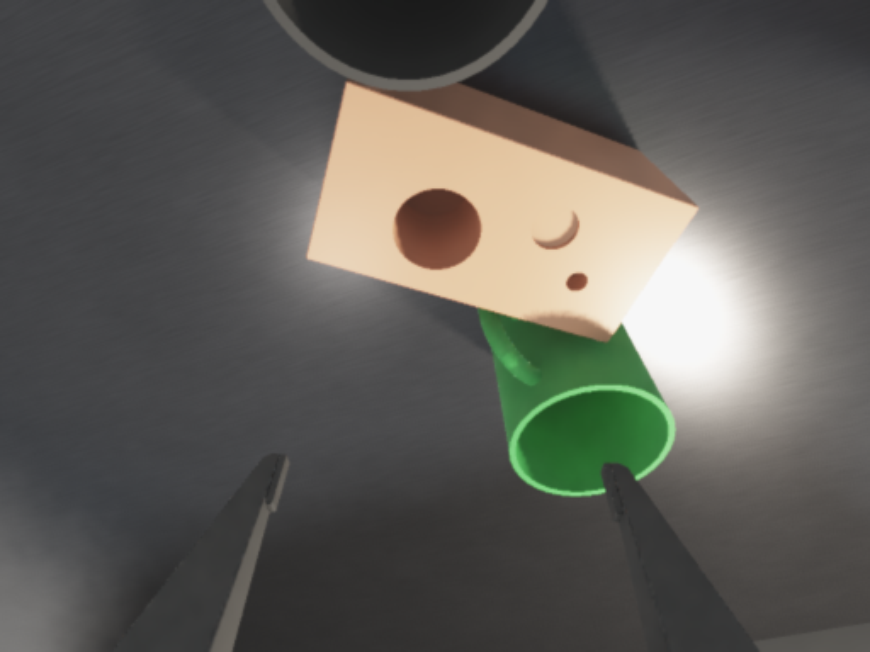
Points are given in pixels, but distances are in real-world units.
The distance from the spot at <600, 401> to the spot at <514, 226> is 0.161 metres.
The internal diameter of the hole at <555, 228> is 0.021 metres.
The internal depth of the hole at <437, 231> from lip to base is 0.060 metres.
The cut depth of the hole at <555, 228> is 0.003 metres.
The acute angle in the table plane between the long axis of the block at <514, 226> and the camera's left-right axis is 19°.
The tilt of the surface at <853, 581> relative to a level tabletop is 0°.
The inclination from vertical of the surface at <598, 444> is 0°.
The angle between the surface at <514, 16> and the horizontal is 83°.
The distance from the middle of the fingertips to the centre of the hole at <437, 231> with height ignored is 0.012 metres.
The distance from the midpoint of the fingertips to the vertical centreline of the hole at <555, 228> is 0.053 metres.
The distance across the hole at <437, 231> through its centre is 0.038 metres.
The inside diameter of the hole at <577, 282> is 0.010 metres.
